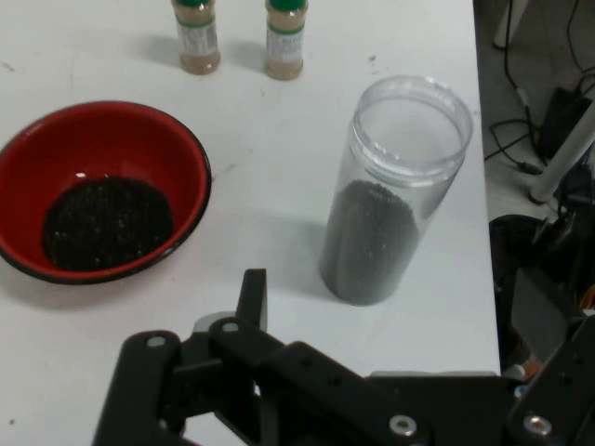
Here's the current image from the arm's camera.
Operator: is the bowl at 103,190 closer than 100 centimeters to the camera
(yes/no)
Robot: yes
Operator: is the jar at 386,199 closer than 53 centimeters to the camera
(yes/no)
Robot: yes
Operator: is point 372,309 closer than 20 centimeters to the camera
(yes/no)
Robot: no
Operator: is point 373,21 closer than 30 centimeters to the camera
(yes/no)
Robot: no
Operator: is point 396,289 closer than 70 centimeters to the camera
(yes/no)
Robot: yes
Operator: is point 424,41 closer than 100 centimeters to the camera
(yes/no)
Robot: yes
